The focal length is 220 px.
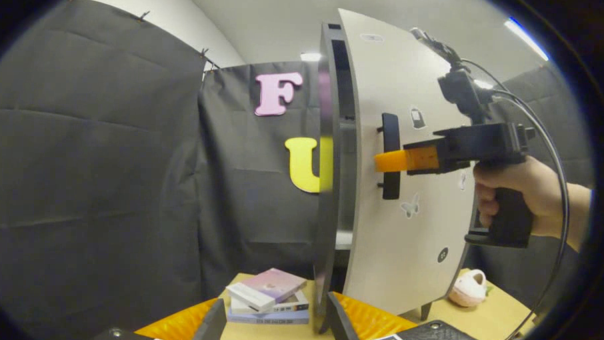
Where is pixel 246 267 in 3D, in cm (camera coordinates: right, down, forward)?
(-28.0, 57.9, 98.3)

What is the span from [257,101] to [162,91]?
0.54 metres

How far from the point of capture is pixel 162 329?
6.2 centimetres

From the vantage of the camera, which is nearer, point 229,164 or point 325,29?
point 325,29

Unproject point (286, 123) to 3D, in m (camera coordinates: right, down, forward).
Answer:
(-0.079, -0.286, 1.129)

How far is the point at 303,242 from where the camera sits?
39.87 inches

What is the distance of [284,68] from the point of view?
3.943 feet

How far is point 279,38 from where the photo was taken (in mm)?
2233

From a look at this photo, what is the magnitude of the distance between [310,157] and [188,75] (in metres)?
0.89

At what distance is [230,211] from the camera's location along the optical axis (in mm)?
1010

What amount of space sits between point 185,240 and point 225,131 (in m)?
0.69

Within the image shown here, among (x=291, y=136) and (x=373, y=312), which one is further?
(x=291, y=136)

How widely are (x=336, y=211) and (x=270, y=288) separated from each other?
1.373 ft

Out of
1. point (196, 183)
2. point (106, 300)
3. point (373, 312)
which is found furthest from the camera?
point (196, 183)

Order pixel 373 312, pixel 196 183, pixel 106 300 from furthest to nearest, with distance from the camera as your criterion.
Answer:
pixel 196 183 → pixel 106 300 → pixel 373 312

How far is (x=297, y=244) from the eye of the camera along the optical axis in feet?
3.31

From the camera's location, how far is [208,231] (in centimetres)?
97.7

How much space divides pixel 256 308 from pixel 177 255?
567 mm

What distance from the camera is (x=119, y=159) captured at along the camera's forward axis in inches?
23.15

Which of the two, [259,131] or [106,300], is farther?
[259,131]

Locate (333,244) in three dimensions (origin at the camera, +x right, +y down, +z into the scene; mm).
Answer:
(73, 179, 430)

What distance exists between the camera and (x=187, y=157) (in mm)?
972

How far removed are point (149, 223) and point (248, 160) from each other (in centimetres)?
59.8
